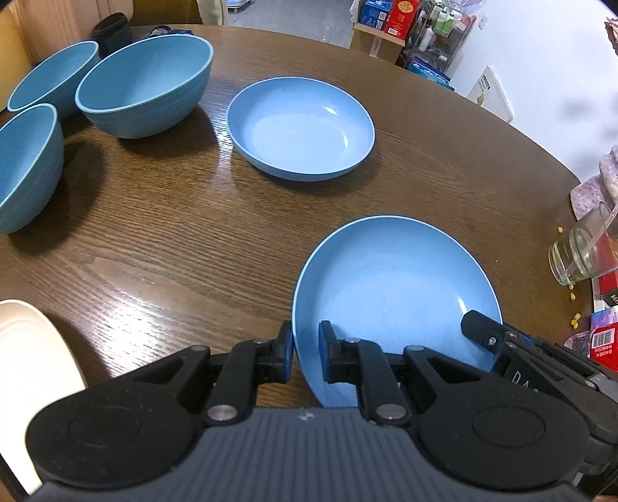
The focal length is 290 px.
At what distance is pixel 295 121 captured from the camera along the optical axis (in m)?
0.288

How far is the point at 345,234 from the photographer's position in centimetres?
18.7

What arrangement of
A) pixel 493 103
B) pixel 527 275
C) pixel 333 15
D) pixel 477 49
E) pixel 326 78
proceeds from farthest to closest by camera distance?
pixel 333 15
pixel 477 49
pixel 493 103
pixel 326 78
pixel 527 275

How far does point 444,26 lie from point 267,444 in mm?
1893

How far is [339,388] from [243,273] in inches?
4.63

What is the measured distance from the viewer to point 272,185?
10.23 inches

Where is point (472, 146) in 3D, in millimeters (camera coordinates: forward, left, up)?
(344, -235, 161)

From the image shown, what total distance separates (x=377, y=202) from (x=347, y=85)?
196 millimetres

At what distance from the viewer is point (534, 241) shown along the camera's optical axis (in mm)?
301

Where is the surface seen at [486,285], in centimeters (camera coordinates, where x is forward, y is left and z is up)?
(18.4, -13.1, -2.0)

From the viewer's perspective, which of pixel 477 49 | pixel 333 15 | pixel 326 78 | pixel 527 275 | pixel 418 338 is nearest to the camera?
pixel 418 338

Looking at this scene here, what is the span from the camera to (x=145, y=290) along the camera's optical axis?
0.206 meters

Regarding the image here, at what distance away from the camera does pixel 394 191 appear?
0.281 metres

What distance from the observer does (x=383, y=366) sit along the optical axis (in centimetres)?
8.4

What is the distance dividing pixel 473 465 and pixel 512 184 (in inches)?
16.67

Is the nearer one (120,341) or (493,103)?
(120,341)

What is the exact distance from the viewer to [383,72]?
376 mm

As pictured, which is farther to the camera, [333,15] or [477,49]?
[333,15]

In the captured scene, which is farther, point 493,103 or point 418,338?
point 493,103

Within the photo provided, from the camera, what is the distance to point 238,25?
1.741 meters

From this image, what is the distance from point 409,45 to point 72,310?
2.007 m

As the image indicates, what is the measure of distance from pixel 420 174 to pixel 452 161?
0.066m

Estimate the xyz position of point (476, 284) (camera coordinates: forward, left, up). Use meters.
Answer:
(0.190, -0.126, -0.020)
